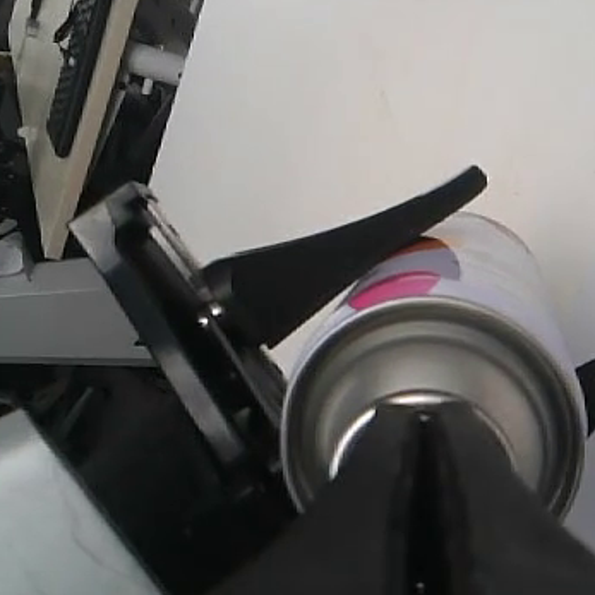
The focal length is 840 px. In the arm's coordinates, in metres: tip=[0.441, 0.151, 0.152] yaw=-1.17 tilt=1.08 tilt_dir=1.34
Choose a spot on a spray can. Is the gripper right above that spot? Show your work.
Spray can: at (456, 333)
Going straight down, the gripper lands at: (577, 505)
Gap right in the picture ~ -0.008 m
Gap up in the picture ~ 0.027 m
Picture right, in the arm's axes = (cos(yaw), sin(yaw)) = (cos(-1.17), sin(-1.17)) = (0.390, -0.921)
Picture up, in the arm's axes = (-sin(yaw), cos(yaw)) = (0.921, 0.390)
Move = gap right * picture right + gap up * picture up = -0.008 * (0.390, -0.921) + 0.027 * (0.921, 0.390) = (0.022, 0.018) m
New position = tip + move = (0.441, 0.151) + (0.022, 0.018) = (0.463, 0.169) m
Distance to move = sqrt(0.022**2 + 0.018**2) = 0.028 m
Lined up (within 0.02 m)? 0.028 >= 0.02, so no
